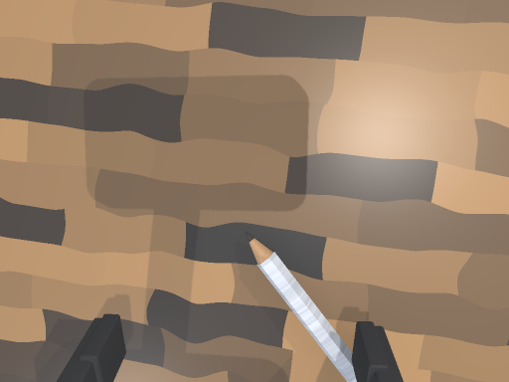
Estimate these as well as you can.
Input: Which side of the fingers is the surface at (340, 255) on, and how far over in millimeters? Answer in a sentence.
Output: The lateral offset of the surface at (340, 255) from the gripper fingertips is 36 millimeters to the right.
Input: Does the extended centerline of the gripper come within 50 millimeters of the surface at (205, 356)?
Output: Yep
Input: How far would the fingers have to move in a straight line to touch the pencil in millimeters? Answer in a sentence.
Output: The distance from the fingertips to the pencil is 25 millimeters.
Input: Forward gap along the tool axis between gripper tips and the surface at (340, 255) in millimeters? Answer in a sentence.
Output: For the fingertips to be even with the surface at (340, 255), the arm must advance 18 millimeters.
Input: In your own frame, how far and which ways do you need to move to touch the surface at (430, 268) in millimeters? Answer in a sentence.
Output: Seen from the gripper's frame, the fingertips reach the surface at (430, 268) by moving 67 millimeters to the right, 20 millimeters up and 15 millimeters forward.
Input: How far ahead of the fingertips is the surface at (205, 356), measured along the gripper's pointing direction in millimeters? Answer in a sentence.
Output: The along-axis distance from the fingertips to the surface at (205, 356) works out to 10 millimeters.
